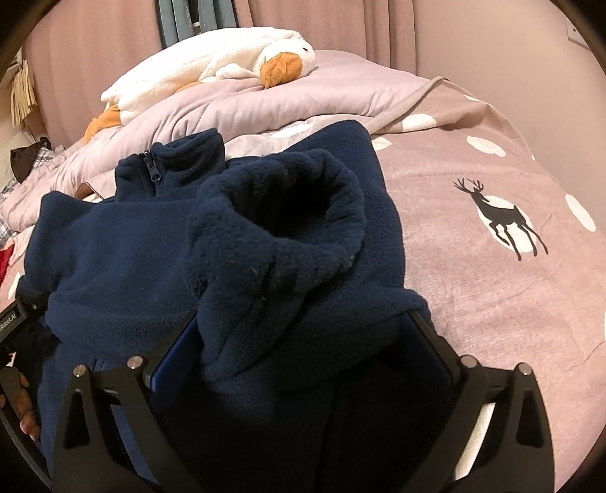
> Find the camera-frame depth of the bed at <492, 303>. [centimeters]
10.2 cm.
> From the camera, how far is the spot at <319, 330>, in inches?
3.3 in.
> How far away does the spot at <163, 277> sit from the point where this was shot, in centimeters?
12.3 cm.
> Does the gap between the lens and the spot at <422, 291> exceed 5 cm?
Yes.
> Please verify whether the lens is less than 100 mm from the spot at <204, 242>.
Yes.
